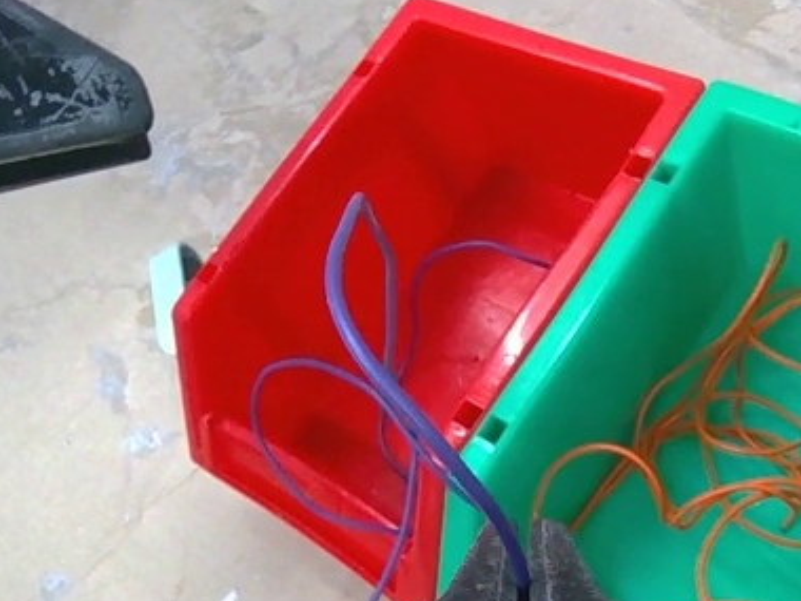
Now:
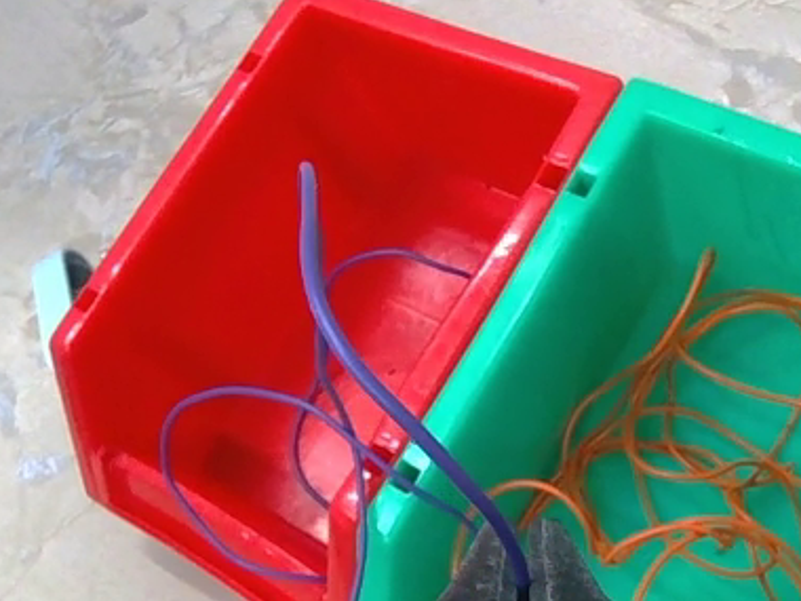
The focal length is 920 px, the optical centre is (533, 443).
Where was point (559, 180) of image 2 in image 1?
[644, 169]
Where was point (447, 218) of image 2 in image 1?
[531, 217]
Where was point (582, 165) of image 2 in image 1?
[665, 156]
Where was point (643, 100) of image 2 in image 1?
[725, 98]
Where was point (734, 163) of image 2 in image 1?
out of view
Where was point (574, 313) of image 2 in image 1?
[653, 293]
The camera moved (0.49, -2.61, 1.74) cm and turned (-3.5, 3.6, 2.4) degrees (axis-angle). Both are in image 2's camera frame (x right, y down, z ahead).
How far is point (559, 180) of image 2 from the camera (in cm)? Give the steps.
In image 1: (644, 169)
Lens distortion: small
With the camera's turn undone = (644, 169) rotated by (3.5, -3.6, -2.4) degrees = (574, 105)
Parallax in y = 105 − 180 = -75 px
Pixels from centre = 105 − 443 = -338 px
Depth = (focal length × move down − pixels from centre × move ahead) ÷ parallax = (920 × (-2.61) − (-338) × 1.74) ÷ (-75) = (-2401.2 − (-588.12)) ÷ (-75) = -1813.08 ÷ (-75) = 24.2 cm
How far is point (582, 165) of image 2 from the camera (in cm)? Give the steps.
In image 1: (665, 156)
Lens distortion: small
With the camera's turn undone = (665, 156) rotated by (3.5, -3.6, -2.4) degrees = (595, 91)
Parallax in y = 91 − 165 = -74 px
Pixels from centre = 91 − 443 = -352 px
Depth = (focal length × move down − pixels from centre × move ahead) ÷ parallax = (920 × (-2.61) − (-352) × 1.74) ÷ (-74) = (-2401.2 − (-612.48)) ÷ (-74) = -1788.72 ÷ (-74) = 24.2 cm
